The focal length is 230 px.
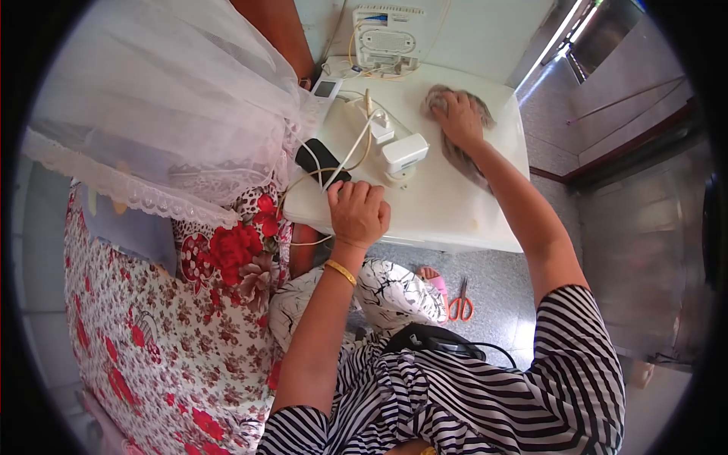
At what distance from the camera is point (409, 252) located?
2.792 ft

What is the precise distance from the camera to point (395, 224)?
1.224 ft

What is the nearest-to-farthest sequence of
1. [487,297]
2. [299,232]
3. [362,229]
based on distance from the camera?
1. [362,229]
2. [299,232]
3. [487,297]

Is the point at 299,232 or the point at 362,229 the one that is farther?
the point at 299,232

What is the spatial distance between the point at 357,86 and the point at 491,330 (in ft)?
3.16

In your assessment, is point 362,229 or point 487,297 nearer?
point 362,229

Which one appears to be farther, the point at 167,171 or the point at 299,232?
the point at 299,232

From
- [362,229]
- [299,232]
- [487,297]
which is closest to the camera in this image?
[362,229]

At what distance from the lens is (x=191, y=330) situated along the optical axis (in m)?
0.37

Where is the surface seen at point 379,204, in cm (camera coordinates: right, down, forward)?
(1.9, -4.1, 34.1)

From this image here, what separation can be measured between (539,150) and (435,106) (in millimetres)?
924

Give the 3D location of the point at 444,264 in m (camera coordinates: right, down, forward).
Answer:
(0.295, 0.125, 0.844)

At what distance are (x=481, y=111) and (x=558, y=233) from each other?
307 millimetres

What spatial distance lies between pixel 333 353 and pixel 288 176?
0.29 metres

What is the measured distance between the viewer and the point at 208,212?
252 millimetres

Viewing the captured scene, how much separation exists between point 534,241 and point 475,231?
0.12 m

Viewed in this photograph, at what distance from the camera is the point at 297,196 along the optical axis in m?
0.38

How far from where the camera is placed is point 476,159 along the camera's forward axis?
338 millimetres

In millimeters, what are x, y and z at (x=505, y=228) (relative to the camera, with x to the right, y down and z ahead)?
(247, -6, 360)

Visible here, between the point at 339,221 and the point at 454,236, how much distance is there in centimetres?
18.6

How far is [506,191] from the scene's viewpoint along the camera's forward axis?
0.952ft

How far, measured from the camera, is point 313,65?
1.426 feet

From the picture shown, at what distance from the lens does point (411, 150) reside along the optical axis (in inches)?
12.60
